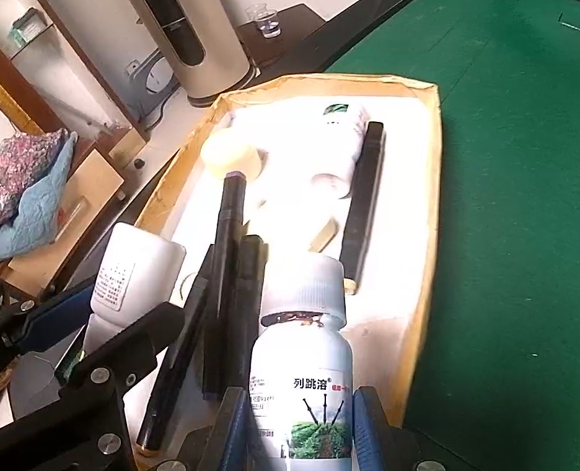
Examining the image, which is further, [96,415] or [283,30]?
[283,30]

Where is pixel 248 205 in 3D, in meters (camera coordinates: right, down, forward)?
(-0.028, -0.020, 0.252)

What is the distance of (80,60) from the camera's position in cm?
130.2

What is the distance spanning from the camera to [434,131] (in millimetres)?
211

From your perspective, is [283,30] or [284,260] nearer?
[284,260]

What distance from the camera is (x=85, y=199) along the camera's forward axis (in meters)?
1.284

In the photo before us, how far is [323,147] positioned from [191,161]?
9.9cm

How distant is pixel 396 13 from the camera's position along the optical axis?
38.7cm

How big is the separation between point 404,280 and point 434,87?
0.135 m

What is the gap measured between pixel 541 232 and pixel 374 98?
14.4 centimetres

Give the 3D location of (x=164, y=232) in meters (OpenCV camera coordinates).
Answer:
(-0.086, -0.004, 0.253)

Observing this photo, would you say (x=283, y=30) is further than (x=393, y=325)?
Yes

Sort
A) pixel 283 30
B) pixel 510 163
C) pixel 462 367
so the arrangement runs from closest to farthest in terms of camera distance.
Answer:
pixel 462 367
pixel 510 163
pixel 283 30

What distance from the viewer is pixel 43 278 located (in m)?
1.208

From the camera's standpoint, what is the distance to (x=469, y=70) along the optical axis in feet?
0.965

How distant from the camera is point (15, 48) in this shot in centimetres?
110.0

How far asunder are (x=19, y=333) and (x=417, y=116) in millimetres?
261

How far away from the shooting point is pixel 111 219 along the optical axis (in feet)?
4.764

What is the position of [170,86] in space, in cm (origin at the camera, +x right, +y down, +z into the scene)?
(-62.8, -81.7, 186.0)

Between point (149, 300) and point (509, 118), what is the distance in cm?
27.6

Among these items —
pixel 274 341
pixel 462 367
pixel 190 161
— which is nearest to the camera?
pixel 274 341

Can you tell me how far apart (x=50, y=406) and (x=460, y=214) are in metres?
0.225

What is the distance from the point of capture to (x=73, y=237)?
1282mm
